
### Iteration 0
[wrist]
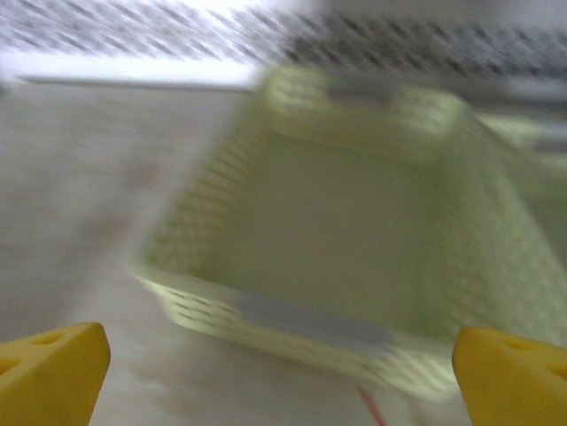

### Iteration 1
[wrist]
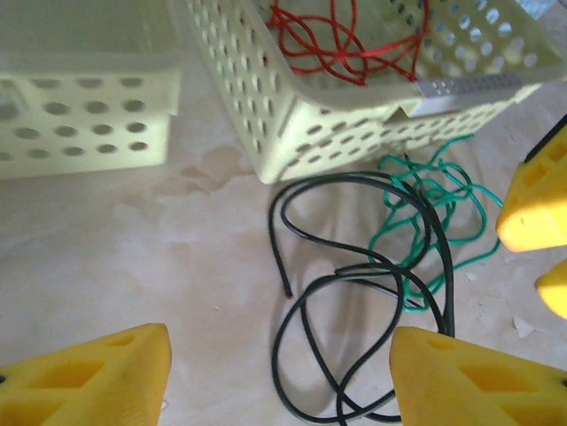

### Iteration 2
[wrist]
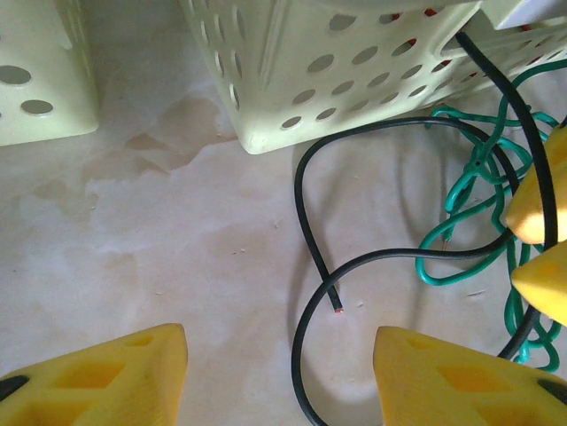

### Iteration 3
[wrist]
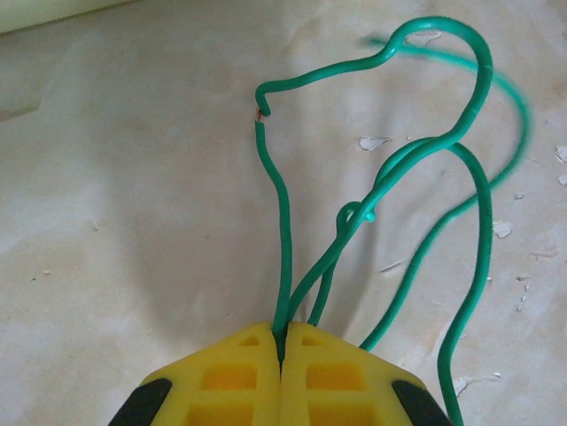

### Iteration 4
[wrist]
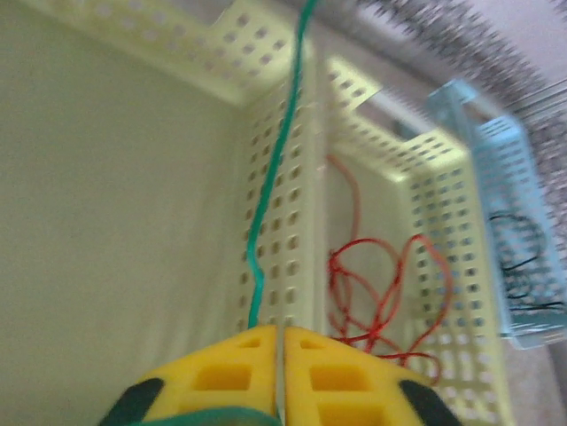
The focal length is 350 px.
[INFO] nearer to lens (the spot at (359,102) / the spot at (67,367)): The spot at (67,367).
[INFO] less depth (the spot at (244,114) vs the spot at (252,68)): The spot at (252,68).
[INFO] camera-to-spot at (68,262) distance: 18.7 centimetres.
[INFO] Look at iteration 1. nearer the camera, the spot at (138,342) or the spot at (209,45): The spot at (138,342).
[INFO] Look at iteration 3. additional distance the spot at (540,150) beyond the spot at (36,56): 2.9 centimetres.
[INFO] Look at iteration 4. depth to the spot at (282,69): 24.4 centimetres.
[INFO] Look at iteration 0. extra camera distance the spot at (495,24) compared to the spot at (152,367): 23.2 centimetres.
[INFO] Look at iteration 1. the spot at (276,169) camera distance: 19.7 centimetres.
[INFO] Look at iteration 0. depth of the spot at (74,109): 44.7 centimetres.
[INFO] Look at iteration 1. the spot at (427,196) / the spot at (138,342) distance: 21.7 centimetres.
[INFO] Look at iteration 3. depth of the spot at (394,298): 10.8 centimetres.
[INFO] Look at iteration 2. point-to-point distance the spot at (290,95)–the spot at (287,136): 2.9 centimetres.
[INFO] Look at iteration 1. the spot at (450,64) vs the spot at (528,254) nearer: The spot at (528,254).
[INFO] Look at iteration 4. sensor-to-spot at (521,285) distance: 47.9 centimetres.
